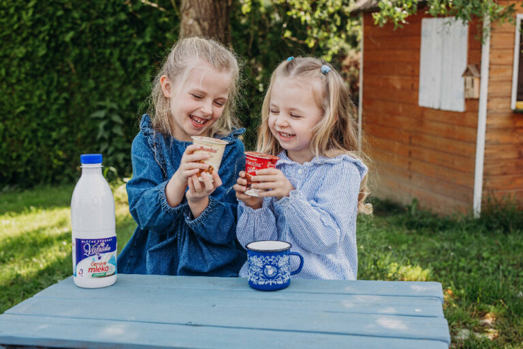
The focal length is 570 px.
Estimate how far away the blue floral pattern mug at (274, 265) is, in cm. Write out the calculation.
Endpoints: (247, 262), (304, 262)
True span ~ 18.7 cm
Span in the image = 304 - 247 = 57 px
Depth = focal length * true span / span in the image = 570 * 18.7 / 57 = 187.0 cm
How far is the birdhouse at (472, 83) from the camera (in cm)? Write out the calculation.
Endpoints: (471, 64), (471, 99)
True span ~ 36.8 cm
Span in the image = 99 - 64 = 35 px
Depth = focal length * true span / span in the image = 570 * 36.8 / 35 = 599.3 cm
